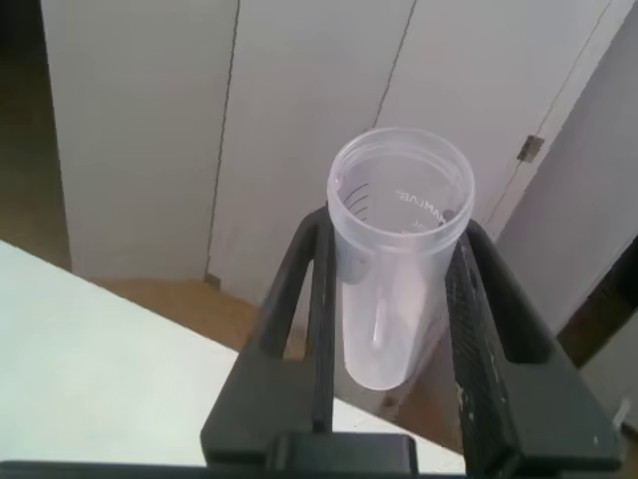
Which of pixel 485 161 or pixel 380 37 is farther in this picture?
pixel 380 37

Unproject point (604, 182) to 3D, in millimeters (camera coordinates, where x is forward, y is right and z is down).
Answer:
(776, 542, -108)

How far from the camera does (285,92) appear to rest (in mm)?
1059

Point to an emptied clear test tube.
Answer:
(399, 253)

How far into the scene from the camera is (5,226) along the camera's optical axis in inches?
61.85

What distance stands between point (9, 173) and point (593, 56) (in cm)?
200.9

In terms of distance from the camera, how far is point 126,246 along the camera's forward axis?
53.46 inches

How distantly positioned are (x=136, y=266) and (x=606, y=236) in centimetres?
129.9

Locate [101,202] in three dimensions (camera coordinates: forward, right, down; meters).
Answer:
(1.256, -0.604, -0.102)

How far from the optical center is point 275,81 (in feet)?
3.465

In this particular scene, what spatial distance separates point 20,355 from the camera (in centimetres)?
38.9

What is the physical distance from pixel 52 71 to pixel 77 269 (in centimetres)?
59.9

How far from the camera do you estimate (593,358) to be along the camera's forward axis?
1286 mm

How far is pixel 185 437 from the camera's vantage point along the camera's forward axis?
362 millimetres

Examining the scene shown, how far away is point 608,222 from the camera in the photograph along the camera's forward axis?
79.2 cm

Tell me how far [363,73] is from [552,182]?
1.529 feet

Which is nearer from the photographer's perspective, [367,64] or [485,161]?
[485,161]

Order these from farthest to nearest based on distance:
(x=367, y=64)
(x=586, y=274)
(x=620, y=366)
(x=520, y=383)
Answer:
1. (x=620, y=366)
2. (x=367, y=64)
3. (x=586, y=274)
4. (x=520, y=383)
